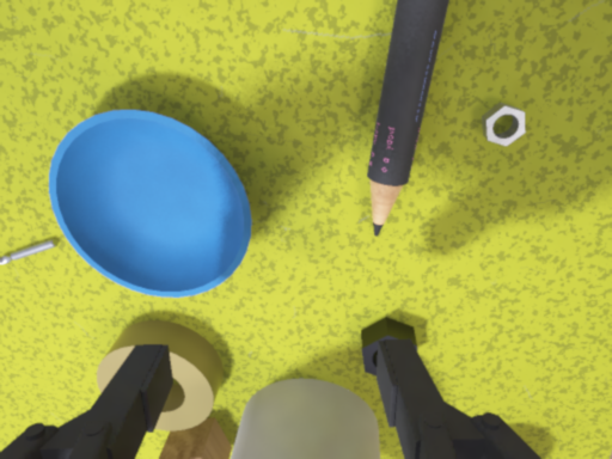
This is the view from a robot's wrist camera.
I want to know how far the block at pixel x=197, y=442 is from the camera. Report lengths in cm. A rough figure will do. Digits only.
24
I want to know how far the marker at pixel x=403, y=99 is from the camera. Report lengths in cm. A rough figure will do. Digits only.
14
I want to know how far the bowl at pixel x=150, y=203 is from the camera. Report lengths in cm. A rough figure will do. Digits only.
19
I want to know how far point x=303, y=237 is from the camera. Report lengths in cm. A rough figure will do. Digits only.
19
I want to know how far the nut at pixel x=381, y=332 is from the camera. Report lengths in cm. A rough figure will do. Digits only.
20
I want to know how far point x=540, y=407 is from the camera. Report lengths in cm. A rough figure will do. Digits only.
23
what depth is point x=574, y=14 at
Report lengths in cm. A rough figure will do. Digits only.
14
